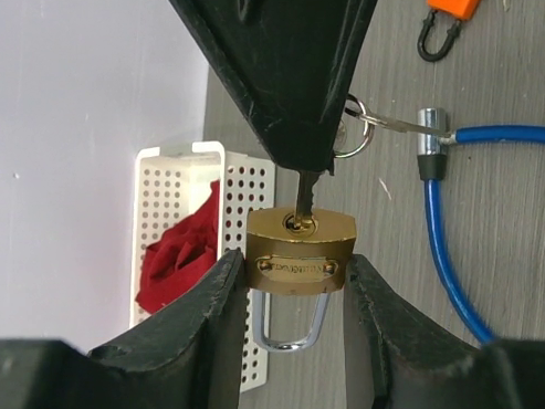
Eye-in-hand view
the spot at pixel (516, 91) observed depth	14 inches.
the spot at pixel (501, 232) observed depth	14 inches.
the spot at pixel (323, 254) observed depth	5 inches.
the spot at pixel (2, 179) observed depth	22 inches.
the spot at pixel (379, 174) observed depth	18 inches.
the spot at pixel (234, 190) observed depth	21 inches.
